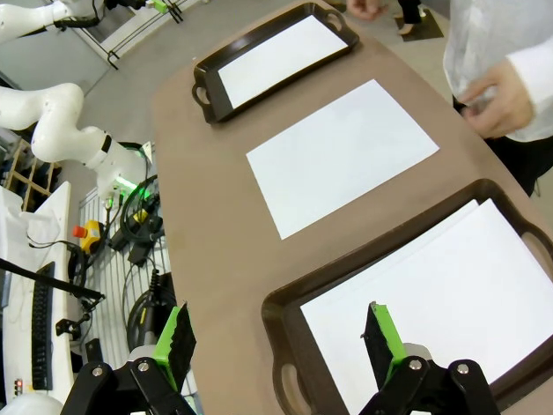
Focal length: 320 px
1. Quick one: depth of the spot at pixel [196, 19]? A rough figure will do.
129 inches.
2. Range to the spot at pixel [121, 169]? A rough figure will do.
35 inches.
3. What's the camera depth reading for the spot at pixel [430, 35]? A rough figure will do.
64 inches.
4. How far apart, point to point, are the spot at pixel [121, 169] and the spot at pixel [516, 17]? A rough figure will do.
40 inches.
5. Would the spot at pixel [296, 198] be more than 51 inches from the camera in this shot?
No.
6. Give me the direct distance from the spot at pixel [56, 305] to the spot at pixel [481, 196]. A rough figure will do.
45 inches.
